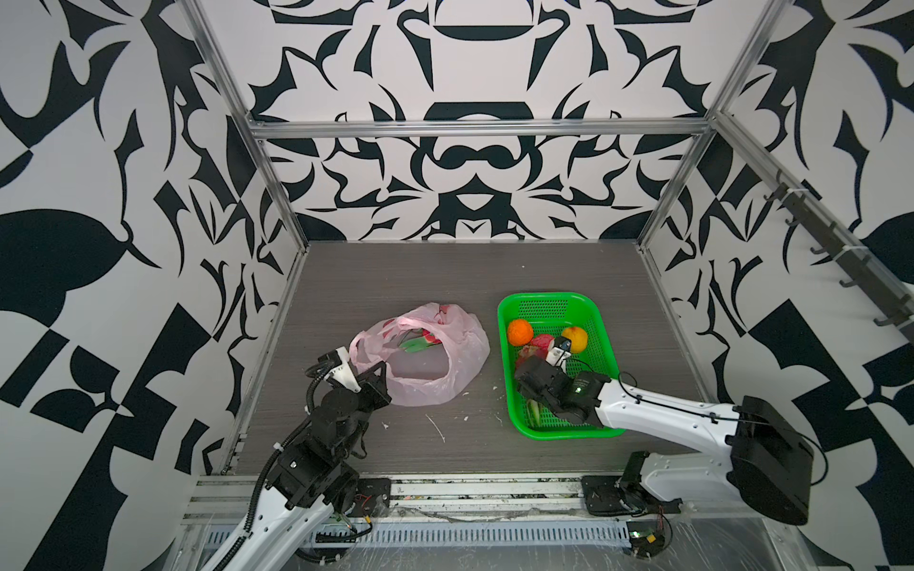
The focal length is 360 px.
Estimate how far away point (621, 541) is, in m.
0.713
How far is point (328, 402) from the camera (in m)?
0.567
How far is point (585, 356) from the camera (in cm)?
95.7
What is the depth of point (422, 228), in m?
1.249
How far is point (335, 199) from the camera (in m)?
1.158
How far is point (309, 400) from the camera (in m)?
0.541
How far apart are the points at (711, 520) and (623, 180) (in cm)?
87.8
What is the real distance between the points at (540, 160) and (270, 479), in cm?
98.2
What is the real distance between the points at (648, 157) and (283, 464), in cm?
114.9
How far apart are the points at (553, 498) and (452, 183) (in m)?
0.865
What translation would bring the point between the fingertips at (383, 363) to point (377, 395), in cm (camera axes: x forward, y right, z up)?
-10.1, 0.9, -3.5
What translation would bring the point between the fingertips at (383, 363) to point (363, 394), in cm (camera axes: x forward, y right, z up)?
-10.4, -1.5, -3.2
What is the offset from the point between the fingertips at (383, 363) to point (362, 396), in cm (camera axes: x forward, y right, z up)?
-10.8, -1.6, -3.5
